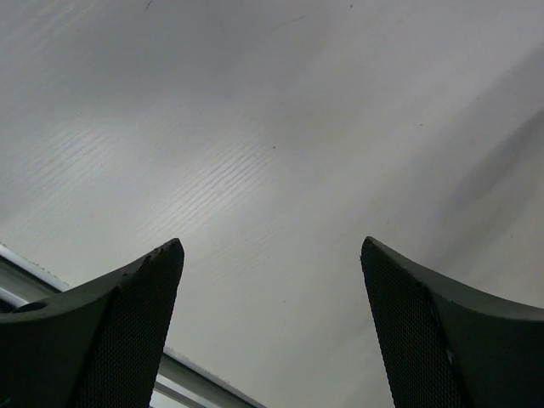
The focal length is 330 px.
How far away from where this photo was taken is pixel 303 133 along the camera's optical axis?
24.8 cm

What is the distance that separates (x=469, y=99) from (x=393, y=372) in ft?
0.830

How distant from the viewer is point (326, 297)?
0.334 meters

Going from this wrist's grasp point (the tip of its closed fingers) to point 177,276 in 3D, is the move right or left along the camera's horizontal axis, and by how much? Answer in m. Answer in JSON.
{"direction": "left", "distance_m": 0.039}

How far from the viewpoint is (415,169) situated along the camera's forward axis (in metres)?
0.293

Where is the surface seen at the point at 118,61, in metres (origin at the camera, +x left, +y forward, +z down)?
(0.092, 0.194, -0.083)

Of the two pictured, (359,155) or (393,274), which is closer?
(393,274)

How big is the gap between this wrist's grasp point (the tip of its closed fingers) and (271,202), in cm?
11.8

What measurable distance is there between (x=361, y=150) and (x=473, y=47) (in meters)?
0.117

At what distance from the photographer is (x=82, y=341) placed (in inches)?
2.82

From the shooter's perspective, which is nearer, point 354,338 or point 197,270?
point 197,270

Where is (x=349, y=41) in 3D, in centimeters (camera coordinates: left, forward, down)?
(-5.3, 22.7, -11.2)

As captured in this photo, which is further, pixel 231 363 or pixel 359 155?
pixel 231 363

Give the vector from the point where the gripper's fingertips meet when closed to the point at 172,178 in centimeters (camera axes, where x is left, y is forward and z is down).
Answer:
(7.0, 8.5, -3.5)

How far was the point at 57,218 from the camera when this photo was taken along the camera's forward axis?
225 millimetres

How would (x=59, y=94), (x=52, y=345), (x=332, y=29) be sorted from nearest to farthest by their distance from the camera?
1. (x=52, y=345)
2. (x=59, y=94)
3. (x=332, y=29)

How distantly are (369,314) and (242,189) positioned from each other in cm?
21.8

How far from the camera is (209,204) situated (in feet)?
0.827

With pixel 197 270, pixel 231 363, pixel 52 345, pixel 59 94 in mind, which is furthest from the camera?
pixel 231 363

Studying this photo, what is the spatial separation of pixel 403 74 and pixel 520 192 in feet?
0.690

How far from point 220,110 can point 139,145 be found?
5.8 cm

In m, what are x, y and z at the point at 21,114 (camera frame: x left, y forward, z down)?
(0.148, 0.193, -0.052)

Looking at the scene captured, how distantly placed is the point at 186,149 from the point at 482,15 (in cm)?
24.1

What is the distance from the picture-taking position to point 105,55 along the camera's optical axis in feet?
0.627

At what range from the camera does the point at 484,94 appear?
27.8cm

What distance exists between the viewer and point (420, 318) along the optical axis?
0.089 m

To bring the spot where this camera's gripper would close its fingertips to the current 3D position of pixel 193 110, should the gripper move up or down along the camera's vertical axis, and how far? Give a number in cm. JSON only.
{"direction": "up", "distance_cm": 7.9}
